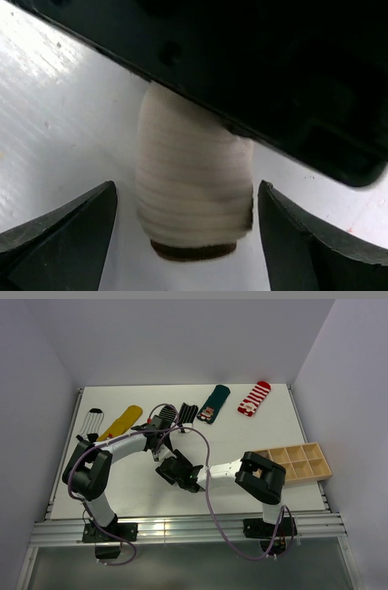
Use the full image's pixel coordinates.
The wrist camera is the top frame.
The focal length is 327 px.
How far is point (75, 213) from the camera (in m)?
0.104
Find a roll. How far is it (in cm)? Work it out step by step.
Position in the image: (192, 182)
Endpoints: (136, 171), (251, 171)
Size in the image = 251 - 136 = 115 px
Real size: about 4.7 cm
Distance = focal length * real size / size in the image = 327 * 4.7 / 115 = 13.4 cm
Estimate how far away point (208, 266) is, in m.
0.169
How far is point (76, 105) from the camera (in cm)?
14.8
